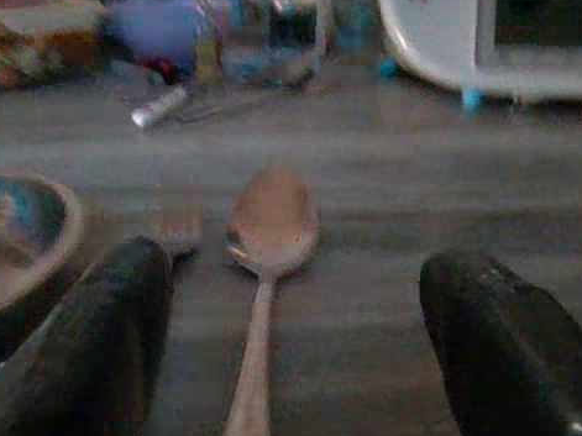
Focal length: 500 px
Input: How do the spoon seen at (x=258, y=304) and the fork seen at (x=176, y=231) compare, which is closer to the camera? Answer in a sentence.
Output: Comparing the spoon seen at (x=258, y=304) and the fork seen at (x=176, y=231), the smaller distance from the camera belongs to the spoon.
Input: Which is further off, the surface at (x=11, y=83) or the surface at (x=450, y=279)? Answer in a sentence.
Output: Of the pair the surface at (x=11, y=83) and the surface at (x=450, y=279), the one farther out is the surface at (x=11, y=83).
Input: What's the distance from my viewpoint to the surface at (x=321, y=29)? Measure in meters. No need to be exact. Answer in a sentence.
Output: The surface at (x=321, y=29) appears at a camera distance of 0.56 metres.
Input: What's the depth to the surface at (x=114, y=289)? Measure in meters. No need to be exact. Answer in a sentence.
Output: The surface at (x=114, y=289) sits 0.07 metres from the camera.
